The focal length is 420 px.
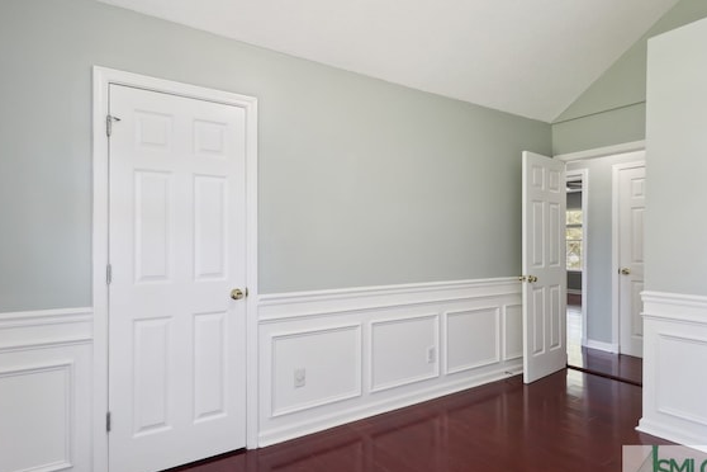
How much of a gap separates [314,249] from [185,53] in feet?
4.62

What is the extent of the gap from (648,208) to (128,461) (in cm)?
354

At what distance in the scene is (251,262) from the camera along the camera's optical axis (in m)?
2.61

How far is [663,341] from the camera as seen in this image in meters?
2.83

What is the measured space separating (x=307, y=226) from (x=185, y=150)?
89 centimetres

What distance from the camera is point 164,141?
2322mm

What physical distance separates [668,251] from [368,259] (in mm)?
1974

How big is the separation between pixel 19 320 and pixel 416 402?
2.64 m

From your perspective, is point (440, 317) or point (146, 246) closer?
point (146, 246)

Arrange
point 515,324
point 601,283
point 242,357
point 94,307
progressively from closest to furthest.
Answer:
1. point 94,307
2. point 242,357
3. point 515,324
4. point 601,283

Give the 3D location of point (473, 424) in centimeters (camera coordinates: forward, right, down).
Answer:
(299, 84, 132)

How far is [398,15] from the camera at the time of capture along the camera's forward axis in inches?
108

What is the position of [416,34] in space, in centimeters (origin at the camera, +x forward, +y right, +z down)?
(291, 43, -139)

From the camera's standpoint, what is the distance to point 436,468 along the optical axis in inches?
95.5

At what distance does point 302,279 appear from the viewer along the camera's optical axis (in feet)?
9.23

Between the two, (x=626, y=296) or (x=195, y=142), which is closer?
(x=195, y=142)

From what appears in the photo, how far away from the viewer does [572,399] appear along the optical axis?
3439 millimetres

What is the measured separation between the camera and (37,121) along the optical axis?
79.0 inches

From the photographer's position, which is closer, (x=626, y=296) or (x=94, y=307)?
(x=94, y=307)

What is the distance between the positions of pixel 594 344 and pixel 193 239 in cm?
473

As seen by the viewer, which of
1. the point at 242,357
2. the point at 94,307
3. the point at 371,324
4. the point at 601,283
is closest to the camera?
the point at 94,307

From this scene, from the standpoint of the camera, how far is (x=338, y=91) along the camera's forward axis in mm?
2954

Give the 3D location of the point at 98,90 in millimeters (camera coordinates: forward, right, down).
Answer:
(2131, -1306, -742)
